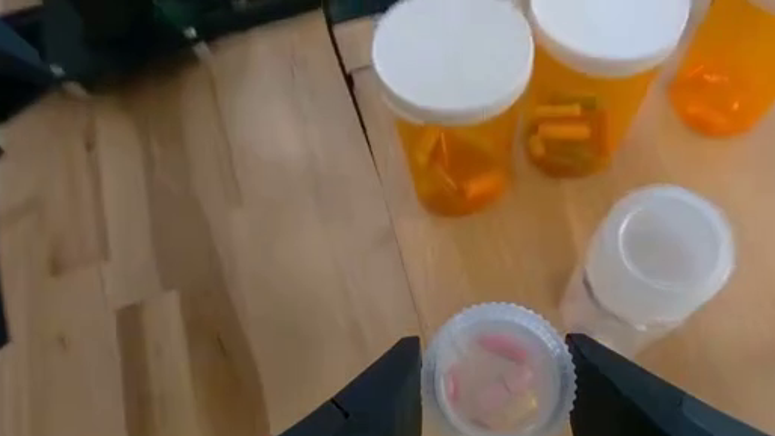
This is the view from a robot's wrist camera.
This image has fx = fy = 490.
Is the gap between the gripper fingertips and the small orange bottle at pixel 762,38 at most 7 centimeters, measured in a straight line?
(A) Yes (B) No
B
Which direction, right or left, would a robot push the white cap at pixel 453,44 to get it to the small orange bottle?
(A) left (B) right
B
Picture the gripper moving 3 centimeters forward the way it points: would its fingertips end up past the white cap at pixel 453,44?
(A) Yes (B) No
B
